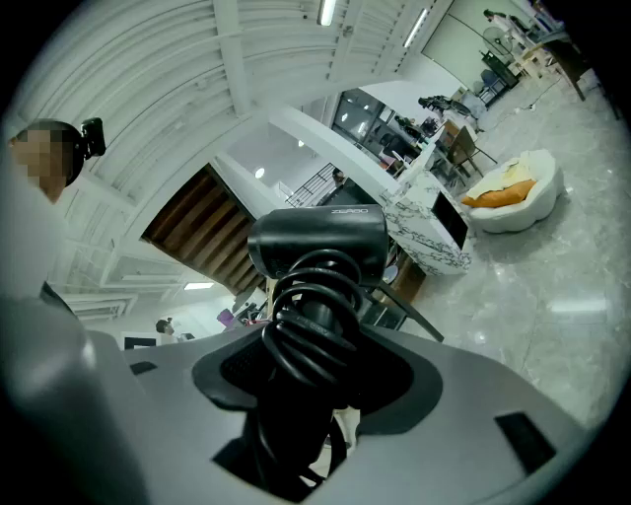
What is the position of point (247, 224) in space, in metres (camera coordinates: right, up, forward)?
(-1.157, 0.469, 2.466)

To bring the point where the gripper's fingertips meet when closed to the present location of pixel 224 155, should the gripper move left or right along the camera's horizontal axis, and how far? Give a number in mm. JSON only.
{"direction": "left", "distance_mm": 1059}

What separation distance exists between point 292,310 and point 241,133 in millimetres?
2183

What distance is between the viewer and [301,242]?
0.376 feet

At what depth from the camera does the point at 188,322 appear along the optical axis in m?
2.51

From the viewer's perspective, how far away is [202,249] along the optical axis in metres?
2.06

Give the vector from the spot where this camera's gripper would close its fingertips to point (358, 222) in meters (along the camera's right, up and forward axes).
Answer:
(0.041, 0.075, 0.004)

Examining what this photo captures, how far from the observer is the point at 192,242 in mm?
1851

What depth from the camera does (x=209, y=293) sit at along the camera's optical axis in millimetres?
3434

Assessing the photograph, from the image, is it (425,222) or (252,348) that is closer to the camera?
(252,348)

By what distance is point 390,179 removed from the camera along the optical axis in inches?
54.99

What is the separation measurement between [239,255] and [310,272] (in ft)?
9.35

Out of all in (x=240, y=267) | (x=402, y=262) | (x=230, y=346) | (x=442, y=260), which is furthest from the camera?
(x=240, y=267)

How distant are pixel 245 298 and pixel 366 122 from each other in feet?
23.07

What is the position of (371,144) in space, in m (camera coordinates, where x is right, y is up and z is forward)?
(2.381, 4.427, 5.173)

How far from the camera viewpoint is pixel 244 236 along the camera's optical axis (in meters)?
2.44

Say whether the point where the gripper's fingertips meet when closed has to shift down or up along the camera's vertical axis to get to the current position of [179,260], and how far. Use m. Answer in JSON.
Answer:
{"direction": "down", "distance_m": 0.090}

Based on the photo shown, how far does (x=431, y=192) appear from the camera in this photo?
2.957ft

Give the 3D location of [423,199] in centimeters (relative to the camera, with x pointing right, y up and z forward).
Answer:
(77.0, 36.1, 87.6)

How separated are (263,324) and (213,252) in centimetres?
260.1

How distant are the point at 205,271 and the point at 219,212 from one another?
104.2 cm

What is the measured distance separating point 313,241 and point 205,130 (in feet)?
6.30

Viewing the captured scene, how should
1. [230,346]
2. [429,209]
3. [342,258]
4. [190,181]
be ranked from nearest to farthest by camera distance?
[230,346] < [342,258] < [429,209] < [190,181]

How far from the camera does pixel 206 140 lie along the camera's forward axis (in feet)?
3.83

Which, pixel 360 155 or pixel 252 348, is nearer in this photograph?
pixel 252 348

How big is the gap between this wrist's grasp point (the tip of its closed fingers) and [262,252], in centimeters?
6.5

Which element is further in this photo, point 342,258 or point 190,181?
point 190,181
